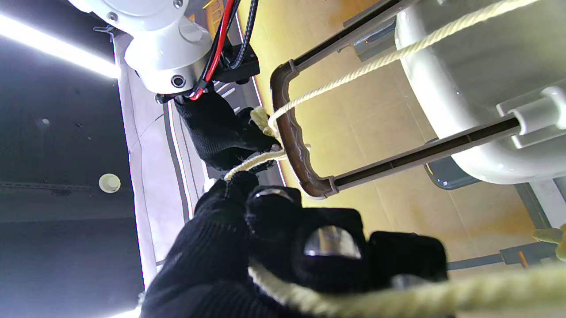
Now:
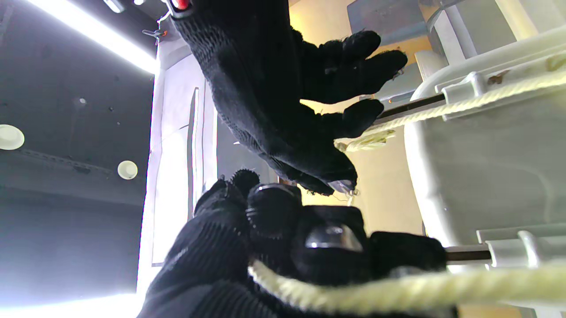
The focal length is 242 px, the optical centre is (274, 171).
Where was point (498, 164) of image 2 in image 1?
[504, 35]
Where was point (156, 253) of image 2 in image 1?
[157, 253]
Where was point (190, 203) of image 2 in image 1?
[183, 193]
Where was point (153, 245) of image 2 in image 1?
[153, 246]
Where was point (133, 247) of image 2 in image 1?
[133, 260]
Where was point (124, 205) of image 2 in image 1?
[114, 220]
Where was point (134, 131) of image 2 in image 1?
[108, 143]
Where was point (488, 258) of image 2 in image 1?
[515, 125]
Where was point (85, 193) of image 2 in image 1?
[70, 215]
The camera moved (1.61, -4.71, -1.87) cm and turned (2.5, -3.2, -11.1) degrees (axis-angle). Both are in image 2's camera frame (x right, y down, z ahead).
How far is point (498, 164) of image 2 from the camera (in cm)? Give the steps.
Match in image 1: (504, 35)
Lens distortion: small
Without the rotation = (504, 35) rotated by (-2.5, 3.2, 11.1) degrees = (548, 90)
Parallax in y = 90 - 164 = -74 px
Pixels from centre = 90 - 171 = -81 px
Depth = (focal length * move down - pixels from centre * move ahead) / parallax = (242 * (-4.71) - (-81) * (-1.87)) / (-74) = (-1139.82 - 151.47) / (-74) = -1291.29 / (-74) = 17.4 cm
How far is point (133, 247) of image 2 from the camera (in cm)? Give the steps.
Match in image 1: (133, 260)
Lens distortion: small
Without the rotation = (133, 260) rotated by (-2.5, 3.2, 11.1) degrees = (134, 242)
Parallax in y = 242 - 247 = -5 px, too small to triangulate
Depth ≈ 187.8 cm
